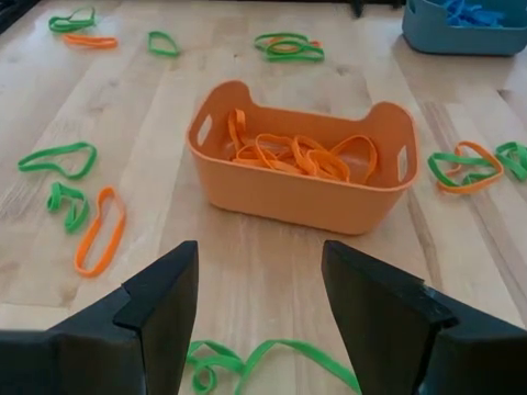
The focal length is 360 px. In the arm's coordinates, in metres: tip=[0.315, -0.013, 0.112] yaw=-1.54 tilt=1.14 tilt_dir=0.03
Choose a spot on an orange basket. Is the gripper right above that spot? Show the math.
Orange basket: pixel (302, 165)
Going straight down, the gripper lands at: (247, 390)
Gap right in the image: about 0.047 m
Gap up in the image: about 0.151 m
Image right, in the arm's axes = (cos(yaw), sin(yaw)) = (cos(-1.54), sin(-1.54)) = (0.031, -1.000)
Image up, in the arm's axes = (-sin(yaw), cos(yaw)) = (1.000, 0.031)
Move = gap right * image right + gap up * image up = 0.047 * (0.031, -1.000) + 0.151 * (1.000, 0.031) = (0.152, -0.042) m
New position = tip + move = (0.315, -0.013) + (0.152, -0.042) = (0.467, -0.055) m
Length of the move = sqrt(0.152^2 + (-0.042)^2) = 0.158 m
Lined up (within 0.02 m)? 0.158 >= 0.02, so no
